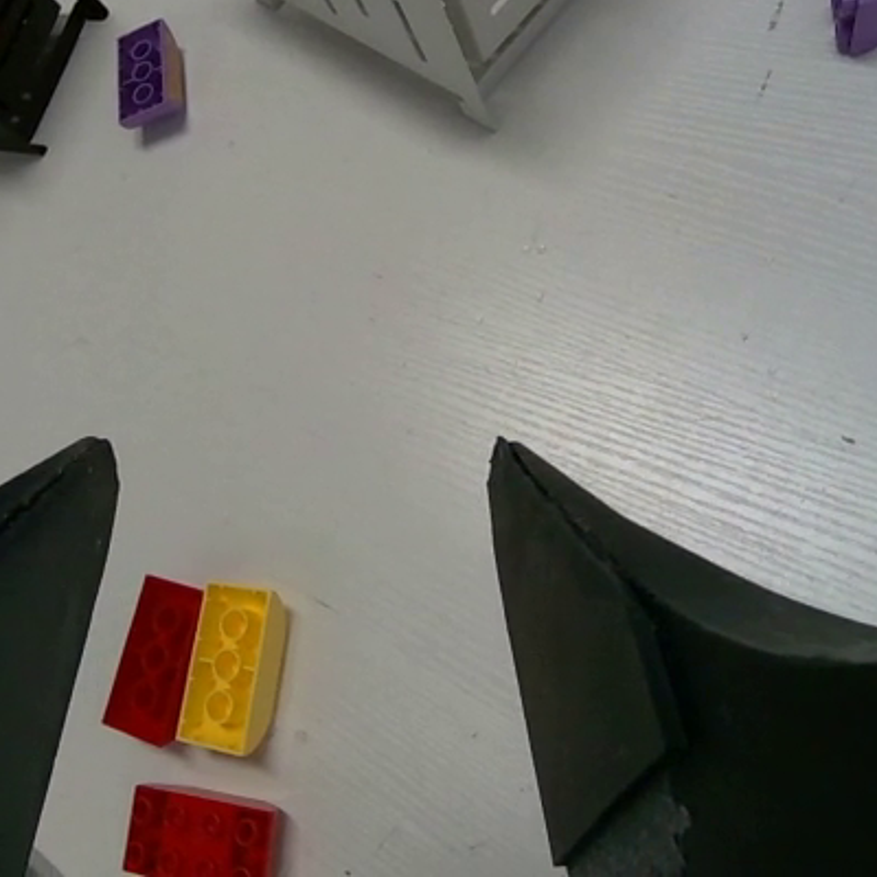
How long is the studs-up red lego at pixel <150, 680>? (Unit: cm) Answer: 6.4cm
To pick up the long yellow lego at pixel <237, 656>, how wide is it across? (Unit: cm) Answer: 3.7cm
What is the depth value of the long yellow lego at pixel <237, 656>? (Unit: cm) Answer: 34.8cm
Can you estimate how long the long yellow lego at pixel <237, 656> is? (Unit: cm) Answer: 6.4cm
